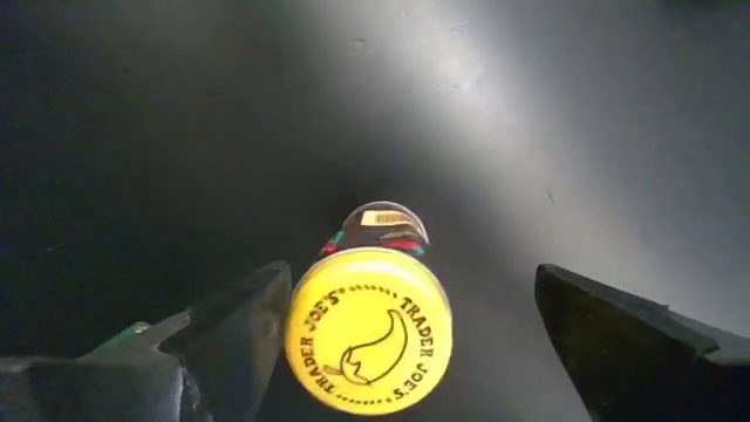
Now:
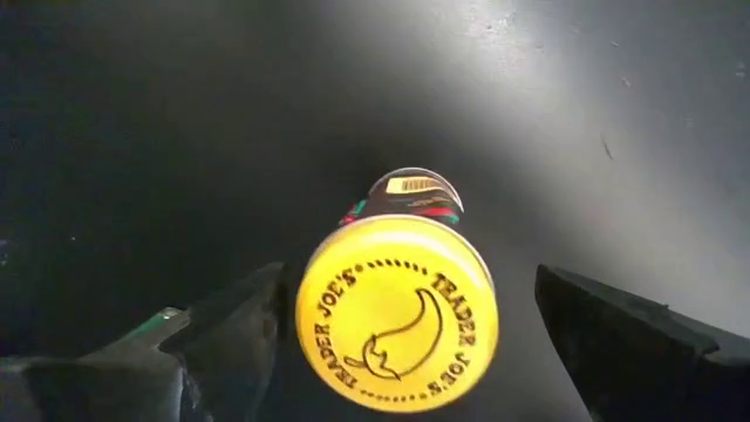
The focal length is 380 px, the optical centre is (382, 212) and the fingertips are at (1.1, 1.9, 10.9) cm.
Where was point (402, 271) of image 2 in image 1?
[377, 295]
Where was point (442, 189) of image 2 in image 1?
[410, 223]
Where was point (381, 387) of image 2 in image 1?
[354, 392]
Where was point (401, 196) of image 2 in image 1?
[374, 228]
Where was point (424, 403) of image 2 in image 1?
[389, 406]
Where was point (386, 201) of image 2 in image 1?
[361, 231]
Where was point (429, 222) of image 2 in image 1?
[398, 254]
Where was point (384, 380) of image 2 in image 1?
[357, 386]
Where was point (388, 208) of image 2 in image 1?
[364, 238]
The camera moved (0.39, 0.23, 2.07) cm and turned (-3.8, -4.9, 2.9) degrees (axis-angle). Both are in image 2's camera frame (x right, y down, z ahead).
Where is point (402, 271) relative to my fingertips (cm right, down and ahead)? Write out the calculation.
Match in image 1: (377, 295)
Lens distortion: small
With the camera's turn undone = (377, 295) rotated by (3.8, 4.9, -2.9) degrees = (413, 268)
Disparity in x = 413 - 402 = 11 px
Pixels from centre = 413 - 382 = 31 px
Depth = (focal length * move right - pixels from centre * move ahead) / disparity = (380 * 0.39 - 31 * 2.07) / 11 = (148.2 - 64.17) / 11 = 84.03 / 11 = 7.6 cm
Right of the camera = (x - centre x) * depth / focal length = (402 - 382) * 7.6 / 380 = 0.4 cm
Down from the camera = (y - centre y) * depth / focal length = (271 - 212) * 7.6 / 380 = 1.2 cm
Offset = (right, down, depth) - fingertips = (0.4, 1.2, 7.6) - (1.1, 1.9, 10.9) = (-0.7, -0.7, -3.3) cm
Is that point where the fingertips would close? maybe
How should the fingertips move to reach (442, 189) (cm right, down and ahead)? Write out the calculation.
Match in image 1: (410, 223)
Lens distortion: small
With the camera's turn undone = (410, 223) rotated by (3.8, 4.9, -2.9) degrees = (443, 195)
Disparity in y = 195 - 189 = 6 px, too small to triangulate
Depth ~ 16.6 cm
Right of the camera = (x - centre x) * depth / focal length = (442 - 382) * 16.6 / 380 = 2.6 cm
Down from the camera = (y - centre y) * depth / focal length = (189 - 212) * 16.6 / 380 = -1.0 cm
Offset = (right, down, depth) - fingertips = (2.6, -1.0, 16.6) - (1.1, 1.9, 10.9) = (1.5, -2.9, 5.7) cm
Is that point where the fingertips would close? no
